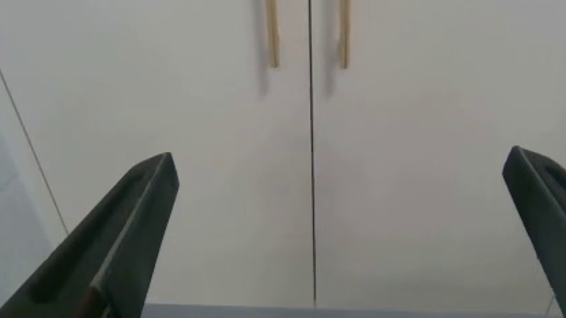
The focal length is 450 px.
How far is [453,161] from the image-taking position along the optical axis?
608 mm

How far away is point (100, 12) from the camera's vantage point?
1.816 ft

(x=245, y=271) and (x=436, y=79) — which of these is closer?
(x=436, y=79)

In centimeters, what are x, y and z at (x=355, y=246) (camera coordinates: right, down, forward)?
(11.8, 14.2, 70.8)

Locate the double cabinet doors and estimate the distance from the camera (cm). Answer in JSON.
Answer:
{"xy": [448, 112], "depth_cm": 57.1}

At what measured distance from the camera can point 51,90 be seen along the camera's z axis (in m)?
0.616

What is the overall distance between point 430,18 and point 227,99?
26.9 centimetres

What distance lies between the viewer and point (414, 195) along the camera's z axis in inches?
25.33

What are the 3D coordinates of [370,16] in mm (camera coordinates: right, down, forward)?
(102, -164, 520)

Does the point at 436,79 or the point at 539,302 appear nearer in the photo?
the point at 436,79

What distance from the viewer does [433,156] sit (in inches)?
23.91

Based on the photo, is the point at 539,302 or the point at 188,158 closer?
the point at 188,158

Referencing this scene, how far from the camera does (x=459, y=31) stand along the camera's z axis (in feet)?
1.699

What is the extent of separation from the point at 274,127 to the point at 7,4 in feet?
1.149

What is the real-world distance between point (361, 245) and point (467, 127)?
0.251 meters

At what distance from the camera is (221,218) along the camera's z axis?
0.703m

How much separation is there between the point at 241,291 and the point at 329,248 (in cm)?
19.1

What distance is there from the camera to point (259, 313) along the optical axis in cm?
86.2
